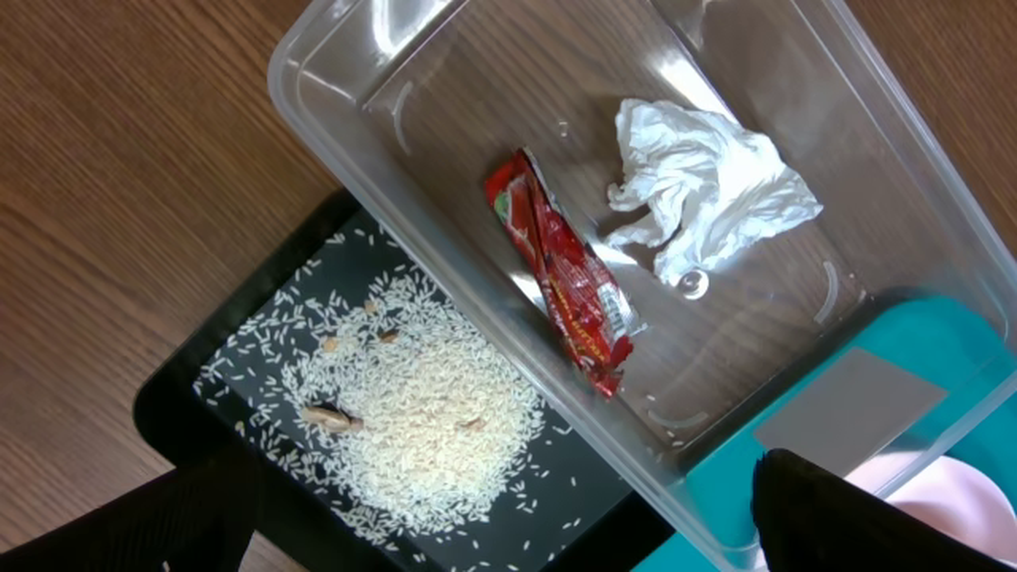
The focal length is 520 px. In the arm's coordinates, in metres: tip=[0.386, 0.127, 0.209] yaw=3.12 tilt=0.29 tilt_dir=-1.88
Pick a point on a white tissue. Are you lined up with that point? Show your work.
White tissue: at (707, 173)
Spot straight below the gripper: (485, 314)
Error right in the image ≈ 0.106 m
Error up in the image ≈ 0.060 m
Image right, in the arm's axes = (cos(yaw), sin(yaw)) = (cos(3.12), sin(3.12)) = (-1.000, 0.022)
Image up, in the arm's axes = (-sin(yaw), cos(yaw)) = (-0.022, -1.000)
Move = error right × image right + error up × image up = 0.106 × (-1.000, 0.022) + 0.060 × (-0.022, -1.000) = (-0.107, -0.058) m
Target = tip + move = (0.386, 0.127) + (-0.107, -0.058) = (0.279, 0.069) m
Length of the move = √((-0.107)² + (-0.058)²) = 0.122 m
Lined up (within 0.02 m)? 0.122 ≥ 0.02, so no
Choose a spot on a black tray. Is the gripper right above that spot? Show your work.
Black tray: at (193, 415)
Spot straight below the gripper: (485, 314)
Error right in the image ≈ -0.172 m
Error up in the image ≈ -0.082 m
Image right, in the arm's axes = (cos(yaw), sin(yaw)) = (cos(3.12), sin(3.12)) = (-1.000, 0.022)
Image up, in the arm's axes = (-sin(yaw), cos(yaw)) = (-0.022, -1.000)
Move = error right × image right + error up × image up = -0.172 × (-1.000, 0.022) + (-0.082) × (-0.022, -1.000) = (0.174, 0.078) m
Target = tip + move = (0.386, 0.127) + (0.174, 0.078) = (0.560, 0.205) m
Length of the move = √(0.174² + 0.078²) = 0.191 m
Lined up (within 0.02 m)? 0.191 ≥ 0.02, so no
